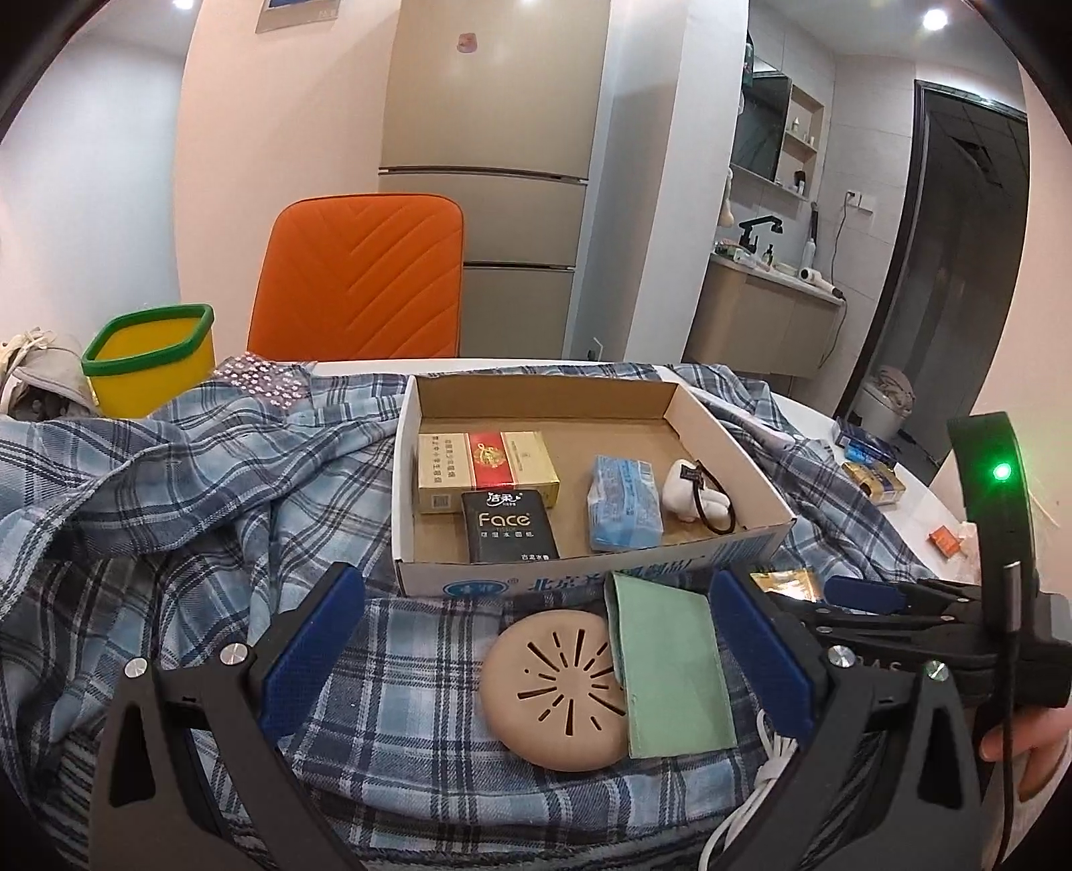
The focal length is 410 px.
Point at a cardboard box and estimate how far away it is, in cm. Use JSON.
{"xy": [455, 463], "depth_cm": 25.6}
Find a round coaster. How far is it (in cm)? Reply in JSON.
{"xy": [553, 697], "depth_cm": 15.3}
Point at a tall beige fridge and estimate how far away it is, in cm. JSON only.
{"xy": [455, 110], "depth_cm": 70.3}
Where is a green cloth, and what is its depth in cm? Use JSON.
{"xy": [668, 666], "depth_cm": 16.6}
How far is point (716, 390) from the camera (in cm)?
45.1
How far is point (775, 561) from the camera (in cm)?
24.0
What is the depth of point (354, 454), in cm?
29.1
